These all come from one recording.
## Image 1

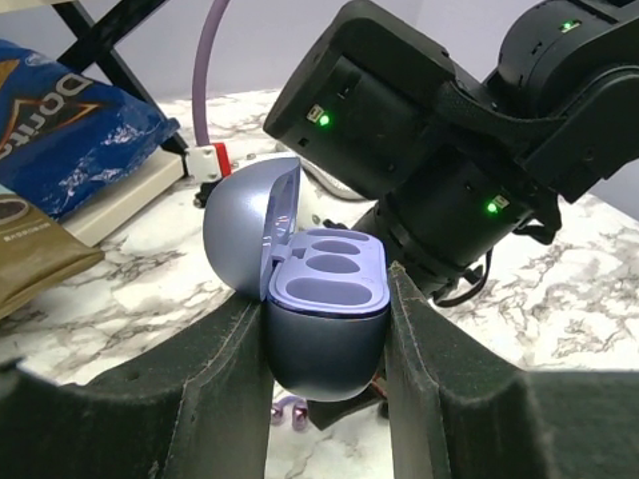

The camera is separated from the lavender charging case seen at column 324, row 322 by 105 millimetres.
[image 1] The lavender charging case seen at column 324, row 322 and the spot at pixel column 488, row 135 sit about 149 millimetres from each other.
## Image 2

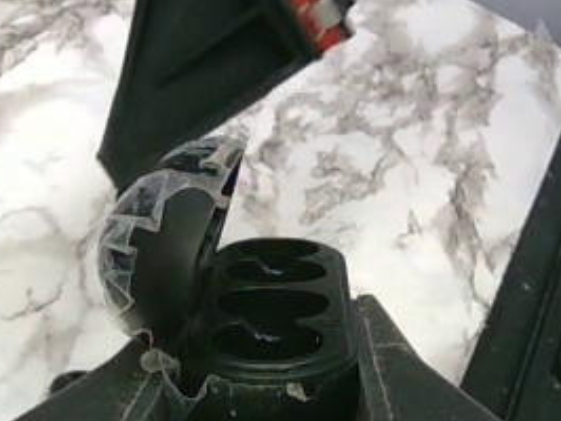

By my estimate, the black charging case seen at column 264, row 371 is 99 millimetres from the camera.
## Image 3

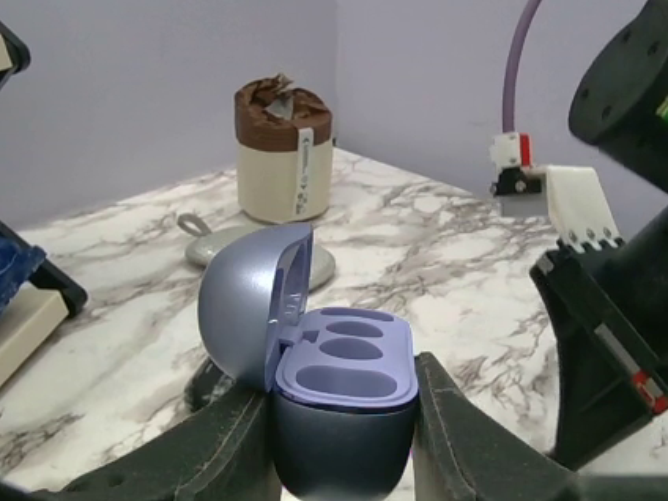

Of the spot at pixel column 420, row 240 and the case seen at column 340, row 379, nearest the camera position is the case seen at column 340, row 379.
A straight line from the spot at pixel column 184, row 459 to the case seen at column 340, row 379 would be 39 millimetres long.
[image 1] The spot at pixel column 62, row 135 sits 471 millimetres from the camera.
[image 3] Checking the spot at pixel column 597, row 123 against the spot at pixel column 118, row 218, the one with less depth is the spot at pixel column 597, row 123.
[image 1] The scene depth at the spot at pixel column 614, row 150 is 190 millimetres.
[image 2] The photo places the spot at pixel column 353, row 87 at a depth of 566 millimetres.
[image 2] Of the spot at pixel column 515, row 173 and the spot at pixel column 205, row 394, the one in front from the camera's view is the spot at pixel column 205, row 394.
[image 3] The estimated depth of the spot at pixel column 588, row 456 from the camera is 330 millimetres.
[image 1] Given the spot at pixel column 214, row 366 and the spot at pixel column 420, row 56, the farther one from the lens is the spot at pixel column 420, row 56.
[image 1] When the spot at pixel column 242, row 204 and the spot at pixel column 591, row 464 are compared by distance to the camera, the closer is the spot at pixel column 591, row 464.
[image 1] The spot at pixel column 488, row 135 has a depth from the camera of 220 millimetres.
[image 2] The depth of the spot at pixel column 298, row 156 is 503 millimetres.
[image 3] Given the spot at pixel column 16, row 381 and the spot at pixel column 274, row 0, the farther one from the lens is the spot at pixel column 274, row 0.
